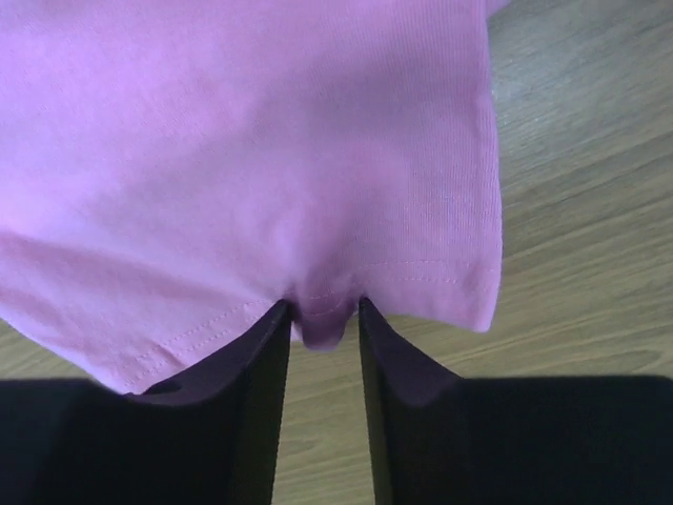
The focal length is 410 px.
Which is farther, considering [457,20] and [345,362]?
[345,362]

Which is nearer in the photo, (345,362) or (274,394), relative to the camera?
(274,394)

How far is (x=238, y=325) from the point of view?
0.156 meters

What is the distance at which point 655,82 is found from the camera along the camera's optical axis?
4.13 inches

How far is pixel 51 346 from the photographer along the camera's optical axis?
0.164 metres

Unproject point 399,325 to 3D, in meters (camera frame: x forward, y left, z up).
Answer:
(0.155, -0.022, -0.027)

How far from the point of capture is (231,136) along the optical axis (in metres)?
0.116

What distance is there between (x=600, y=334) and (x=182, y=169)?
0.158 meters

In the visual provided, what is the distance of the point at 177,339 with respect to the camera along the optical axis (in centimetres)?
16.1

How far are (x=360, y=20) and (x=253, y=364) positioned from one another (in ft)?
0.275

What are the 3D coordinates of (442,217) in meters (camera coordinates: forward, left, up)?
(0.127, -0.032, 0.011)

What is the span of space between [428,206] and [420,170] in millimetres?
12

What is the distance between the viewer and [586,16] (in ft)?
0.321

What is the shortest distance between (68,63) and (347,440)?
0.182 meters

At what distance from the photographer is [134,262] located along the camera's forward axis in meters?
0.141

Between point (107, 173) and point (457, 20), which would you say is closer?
point (457, 20)

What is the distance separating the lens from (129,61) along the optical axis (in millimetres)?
106

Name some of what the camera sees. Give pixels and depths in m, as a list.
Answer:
- cloth (321, 317): 0.150 m
